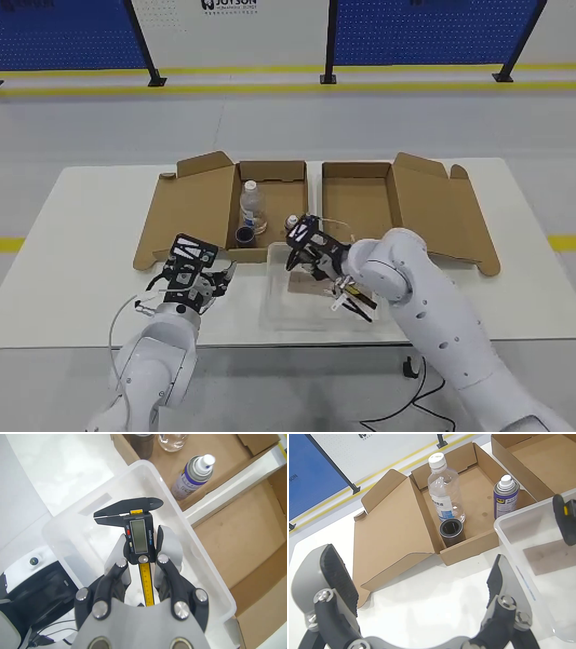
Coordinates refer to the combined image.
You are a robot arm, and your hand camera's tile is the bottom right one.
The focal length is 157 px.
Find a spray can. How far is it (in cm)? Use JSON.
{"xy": [505, 496], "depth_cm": 29.2}
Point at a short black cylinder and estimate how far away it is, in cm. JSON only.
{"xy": [452, 531], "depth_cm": 35.0}
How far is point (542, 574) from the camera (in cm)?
28.5
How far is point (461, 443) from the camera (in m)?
2.029
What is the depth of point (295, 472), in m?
2.172
